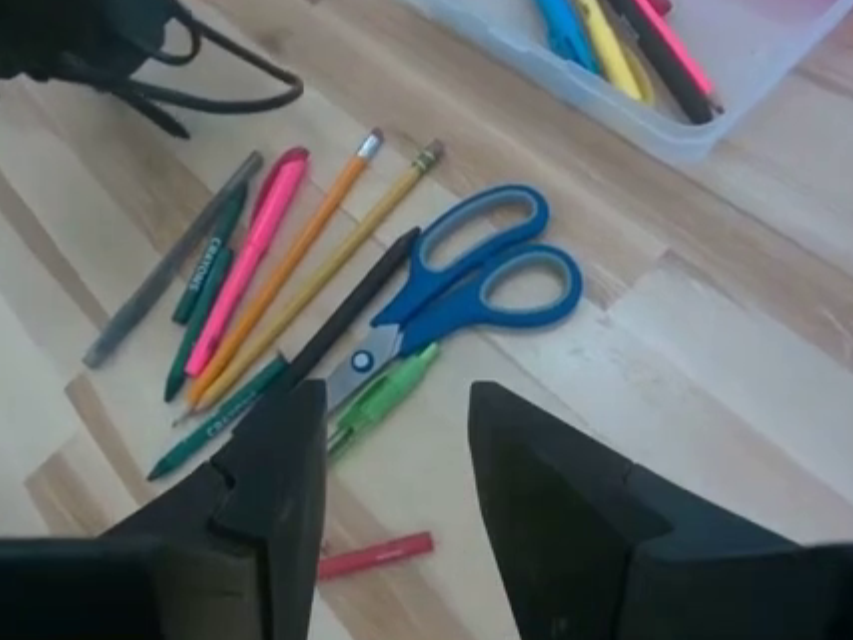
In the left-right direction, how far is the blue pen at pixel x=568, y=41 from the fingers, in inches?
right by 4 inches
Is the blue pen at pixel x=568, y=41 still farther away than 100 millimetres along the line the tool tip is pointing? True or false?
true
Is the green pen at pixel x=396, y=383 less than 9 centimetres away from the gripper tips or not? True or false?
false
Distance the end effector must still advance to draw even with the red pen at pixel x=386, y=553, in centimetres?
12 centimetres
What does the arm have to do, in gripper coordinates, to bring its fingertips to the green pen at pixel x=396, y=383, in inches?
right by 1 inch, down by 3 inches, forward by 7 inches
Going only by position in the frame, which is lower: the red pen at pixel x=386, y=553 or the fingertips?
the red pen at pixel x=386, y=553
